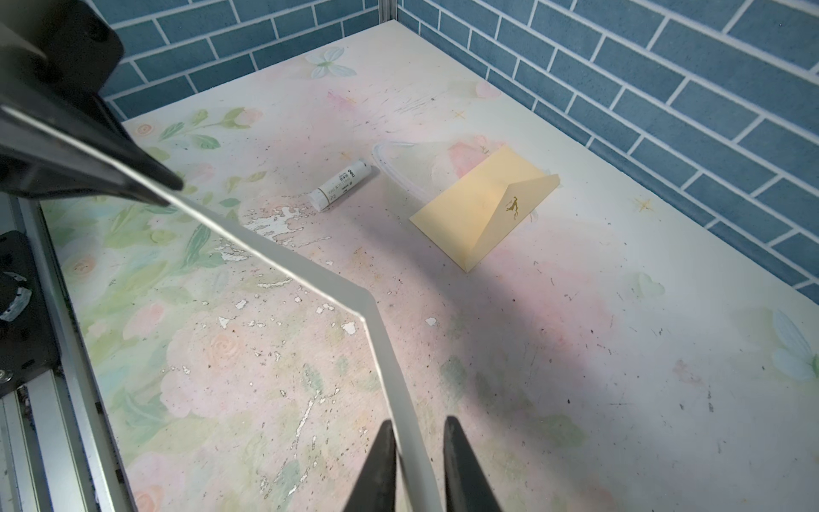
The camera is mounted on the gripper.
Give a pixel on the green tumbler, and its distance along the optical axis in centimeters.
can't see any green tumbler
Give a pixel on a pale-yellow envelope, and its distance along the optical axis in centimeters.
(479, 212), 42.1 centimeters
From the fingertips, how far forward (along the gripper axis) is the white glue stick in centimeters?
35.0 centimeters
